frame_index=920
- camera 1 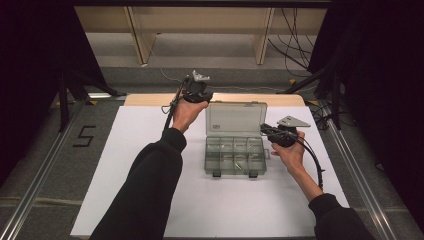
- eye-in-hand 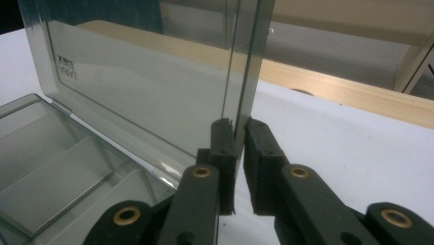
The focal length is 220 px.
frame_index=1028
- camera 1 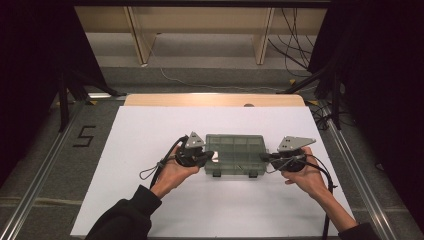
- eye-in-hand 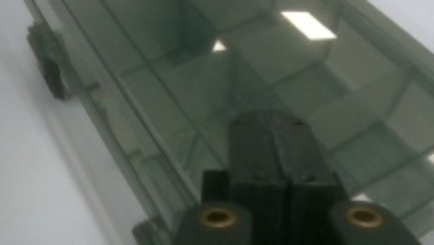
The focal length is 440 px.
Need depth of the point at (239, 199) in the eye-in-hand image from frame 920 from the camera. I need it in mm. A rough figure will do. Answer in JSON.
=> {"answer_mm": 159}
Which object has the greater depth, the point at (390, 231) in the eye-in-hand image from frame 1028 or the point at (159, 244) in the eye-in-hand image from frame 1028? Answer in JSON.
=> {"answer": "point at (159, 244) in the eye-in-hand image from frame 1028"}
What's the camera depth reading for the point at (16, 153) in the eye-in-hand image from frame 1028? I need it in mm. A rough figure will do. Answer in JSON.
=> {"answer_mm": 204}
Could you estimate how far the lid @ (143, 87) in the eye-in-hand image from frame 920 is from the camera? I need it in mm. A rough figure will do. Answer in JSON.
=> {"answer_mm": 140}
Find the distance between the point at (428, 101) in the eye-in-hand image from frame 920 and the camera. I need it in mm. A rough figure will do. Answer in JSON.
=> {"answer_mm": 267}
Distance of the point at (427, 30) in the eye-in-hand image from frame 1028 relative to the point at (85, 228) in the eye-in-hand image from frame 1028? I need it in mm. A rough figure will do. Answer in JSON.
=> {"answer_mm": 223}
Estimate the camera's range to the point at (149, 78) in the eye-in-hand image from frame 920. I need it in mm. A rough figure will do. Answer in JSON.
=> {"answer_mm": 133}
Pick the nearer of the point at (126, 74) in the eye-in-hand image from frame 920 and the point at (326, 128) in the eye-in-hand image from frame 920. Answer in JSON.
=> {"answer": "point at (126, 74) in the eye-in-hand image from frame 920"}
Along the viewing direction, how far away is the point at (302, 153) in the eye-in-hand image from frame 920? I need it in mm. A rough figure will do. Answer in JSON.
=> {"answer_mm": 187}
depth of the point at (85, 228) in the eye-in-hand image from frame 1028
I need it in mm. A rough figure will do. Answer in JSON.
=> {"answer_mm": 184}
